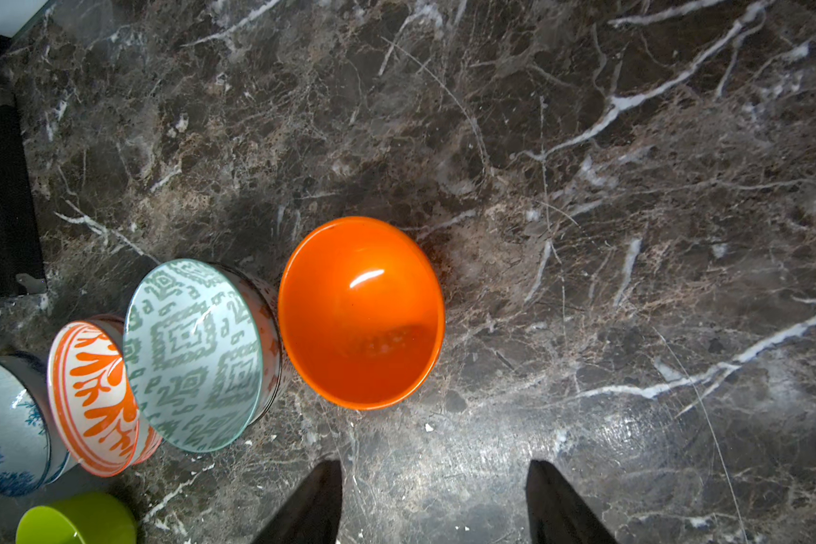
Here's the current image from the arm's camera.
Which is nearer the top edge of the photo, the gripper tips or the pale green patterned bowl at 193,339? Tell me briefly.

The pale green patterned bowl at 193,339 is closer to the top edge than the gripper tips.

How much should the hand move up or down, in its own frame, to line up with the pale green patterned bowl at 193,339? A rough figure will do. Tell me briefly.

You'd move 57 millimetres down.

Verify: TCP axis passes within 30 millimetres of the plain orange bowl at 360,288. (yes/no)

No.

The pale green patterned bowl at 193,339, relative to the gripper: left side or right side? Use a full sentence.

To grasp the pale green patterned bowl at 193,339, the jaws have to slide left.

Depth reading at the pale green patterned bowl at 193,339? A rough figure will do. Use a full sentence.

In camera coordinates, the pale green patterned bowl at 193,339 has a depth of 253 millimetres.

